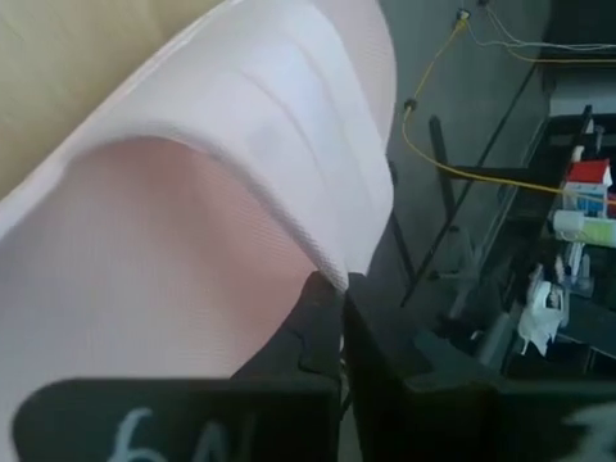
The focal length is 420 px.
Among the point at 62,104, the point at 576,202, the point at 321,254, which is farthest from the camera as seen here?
the point at 576,202

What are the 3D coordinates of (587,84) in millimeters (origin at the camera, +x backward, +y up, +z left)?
(-4145, 1430, -2711)

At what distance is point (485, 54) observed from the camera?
3029mm

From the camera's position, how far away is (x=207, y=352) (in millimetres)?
154

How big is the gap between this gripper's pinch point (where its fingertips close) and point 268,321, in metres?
0.048

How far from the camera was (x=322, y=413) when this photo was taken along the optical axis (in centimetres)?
3.5

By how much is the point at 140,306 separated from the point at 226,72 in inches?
3.28

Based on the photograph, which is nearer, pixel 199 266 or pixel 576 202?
pixel 199 266

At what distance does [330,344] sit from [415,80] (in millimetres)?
2472

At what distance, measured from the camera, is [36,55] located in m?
0.115

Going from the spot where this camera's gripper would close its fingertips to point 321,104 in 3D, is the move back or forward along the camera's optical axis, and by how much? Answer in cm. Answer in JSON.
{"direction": "forward", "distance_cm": 2.1}

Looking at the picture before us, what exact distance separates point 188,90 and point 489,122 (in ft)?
11.729

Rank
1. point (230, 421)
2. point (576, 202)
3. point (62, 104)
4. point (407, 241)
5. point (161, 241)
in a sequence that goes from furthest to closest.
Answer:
point (407, 241), point (576, 202), point (161, 241), point (62, 104), point (230, 421)

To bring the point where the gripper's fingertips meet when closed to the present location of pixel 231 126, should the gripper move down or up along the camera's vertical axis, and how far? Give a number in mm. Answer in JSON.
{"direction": "up", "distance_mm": 43}

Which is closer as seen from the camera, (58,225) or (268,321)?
(58,225)

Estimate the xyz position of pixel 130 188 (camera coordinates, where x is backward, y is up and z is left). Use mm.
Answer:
(-132, 14, 58)

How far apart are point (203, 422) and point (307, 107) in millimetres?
102

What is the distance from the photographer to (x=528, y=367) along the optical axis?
0.601 m

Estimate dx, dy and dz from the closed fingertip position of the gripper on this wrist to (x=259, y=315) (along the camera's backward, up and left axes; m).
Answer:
(-0.043, -0.013, 0.023)

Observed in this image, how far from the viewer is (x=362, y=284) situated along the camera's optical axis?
98 mm

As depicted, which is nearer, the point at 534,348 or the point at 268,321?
the point at 268,321

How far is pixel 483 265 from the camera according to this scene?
348.8 centimetres

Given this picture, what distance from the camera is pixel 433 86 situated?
8.193ft

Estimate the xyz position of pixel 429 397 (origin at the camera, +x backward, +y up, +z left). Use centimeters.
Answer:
(-4.8, -1.9, -1.4)

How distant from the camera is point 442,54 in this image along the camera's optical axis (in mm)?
2520

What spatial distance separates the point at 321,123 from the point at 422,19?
251.8 centimetres

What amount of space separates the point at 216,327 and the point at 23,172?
3.20 inches
